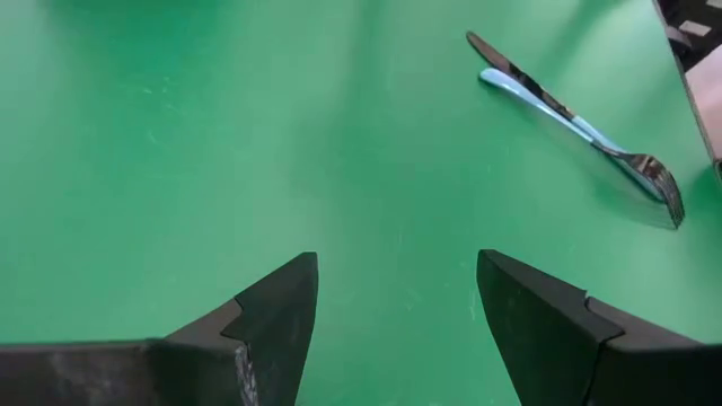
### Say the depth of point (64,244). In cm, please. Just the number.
20.0

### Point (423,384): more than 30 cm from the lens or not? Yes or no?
no

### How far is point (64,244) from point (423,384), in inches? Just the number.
8.4

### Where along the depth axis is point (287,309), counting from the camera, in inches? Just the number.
3.1

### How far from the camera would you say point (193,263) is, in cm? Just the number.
20.8

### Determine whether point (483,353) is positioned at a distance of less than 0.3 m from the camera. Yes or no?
yes

